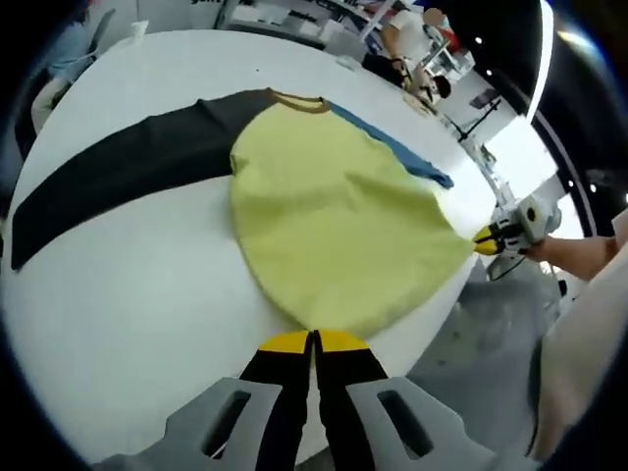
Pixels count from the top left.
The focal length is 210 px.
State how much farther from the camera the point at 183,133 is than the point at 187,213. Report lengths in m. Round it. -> 0.03 m farther.
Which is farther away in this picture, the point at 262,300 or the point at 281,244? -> Probably the point at 281,244.
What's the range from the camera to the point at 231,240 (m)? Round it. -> The camera is 0.16 m from the point at 231,240.
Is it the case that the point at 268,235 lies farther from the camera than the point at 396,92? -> No
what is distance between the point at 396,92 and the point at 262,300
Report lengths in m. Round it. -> About 1.40 m, straight-line.
